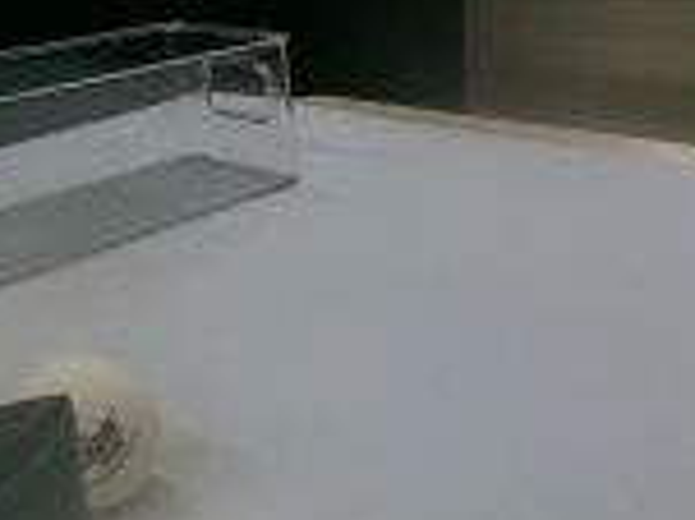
the ball at (103,430) camera distance: 24.8 centimeters.
nearer item, pixel (250,430) vs pixel (430,503): Pixel (430,503).
the ball at (103,430) to pixel (250,430) dist: 5.8 centimeters.
pixel (416,2) z distance from camera: 115.7 centimeters.
direct distance pixel (416,2)–pixel (430,503): 97.4 centimeters.
sensor-to-pixel (517,172) distance: 50.2 centimeters.
